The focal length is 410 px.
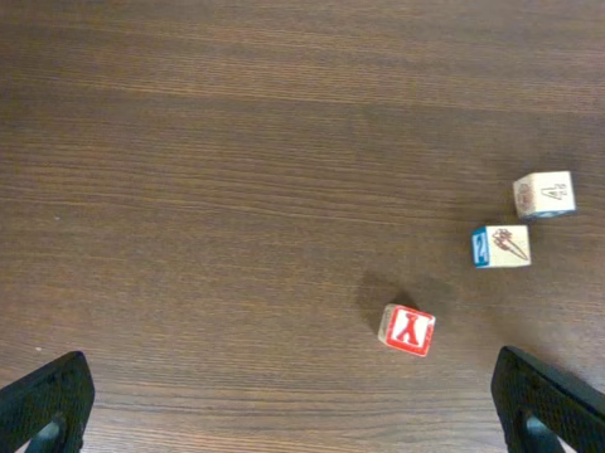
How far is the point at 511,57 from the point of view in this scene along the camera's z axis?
36.4cm

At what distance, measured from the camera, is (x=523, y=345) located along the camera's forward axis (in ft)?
1.062

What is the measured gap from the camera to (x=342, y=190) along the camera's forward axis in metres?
0.346

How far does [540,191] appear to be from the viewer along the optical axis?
12.27 inches

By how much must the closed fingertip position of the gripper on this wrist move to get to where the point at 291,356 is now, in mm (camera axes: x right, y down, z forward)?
(-6, 70, 229)

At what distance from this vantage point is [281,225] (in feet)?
1.122

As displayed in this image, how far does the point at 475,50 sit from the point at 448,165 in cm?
11.1

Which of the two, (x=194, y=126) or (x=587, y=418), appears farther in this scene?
(x=194, y=126)

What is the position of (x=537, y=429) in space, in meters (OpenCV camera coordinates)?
(0.046, 0.040, 0.080)

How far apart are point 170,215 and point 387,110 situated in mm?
207

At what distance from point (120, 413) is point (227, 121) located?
0.256 meters

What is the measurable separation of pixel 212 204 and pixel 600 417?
309 mm

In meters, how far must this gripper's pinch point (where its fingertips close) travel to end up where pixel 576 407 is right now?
0.056

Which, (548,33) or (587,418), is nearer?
(587,418)

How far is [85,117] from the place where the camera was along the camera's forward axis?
1.181ft

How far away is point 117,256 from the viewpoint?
1.113 ft

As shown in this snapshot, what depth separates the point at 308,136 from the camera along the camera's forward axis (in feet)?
1.162

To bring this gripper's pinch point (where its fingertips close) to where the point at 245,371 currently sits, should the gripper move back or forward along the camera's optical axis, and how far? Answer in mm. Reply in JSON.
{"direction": "forward", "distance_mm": 228}

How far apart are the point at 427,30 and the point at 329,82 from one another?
10.2 cm

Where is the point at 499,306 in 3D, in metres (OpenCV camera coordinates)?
(0.158, 0.064, 0.329)

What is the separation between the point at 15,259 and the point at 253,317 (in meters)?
0.209

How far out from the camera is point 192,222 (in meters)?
0.343

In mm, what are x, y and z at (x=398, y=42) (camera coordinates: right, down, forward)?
(86, -166, 368)

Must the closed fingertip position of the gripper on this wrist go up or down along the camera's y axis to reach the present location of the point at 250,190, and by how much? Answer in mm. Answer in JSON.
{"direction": "up", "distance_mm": 64}

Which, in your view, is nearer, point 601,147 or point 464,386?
point 464,386

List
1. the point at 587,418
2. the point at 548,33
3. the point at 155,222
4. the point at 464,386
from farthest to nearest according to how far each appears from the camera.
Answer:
the point at 548,33 → the point at 155,222 → the point at 464,386 → the point at 587,418

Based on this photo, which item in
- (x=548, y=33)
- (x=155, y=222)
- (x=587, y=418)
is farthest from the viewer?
(x=548, y=33)
